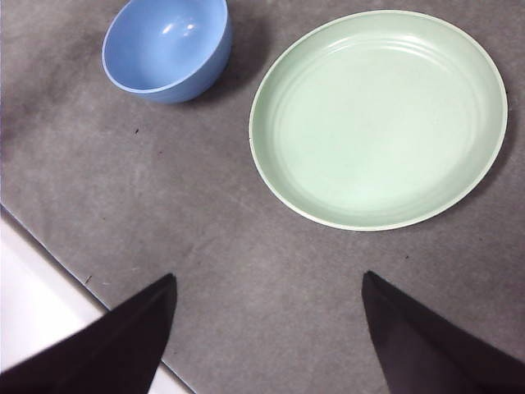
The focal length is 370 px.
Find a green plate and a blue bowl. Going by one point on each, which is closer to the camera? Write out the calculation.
Green plate: pixel (378, 116), depth ≈ 32.2 cm
Blue bowl: pixel (166, 48), depth ≈ 41.6 cm
Depths: 32.2 < 41.6
Closer: green plate
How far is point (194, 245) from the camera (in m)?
0.333
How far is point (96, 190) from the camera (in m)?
0.387
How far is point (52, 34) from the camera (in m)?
0.497
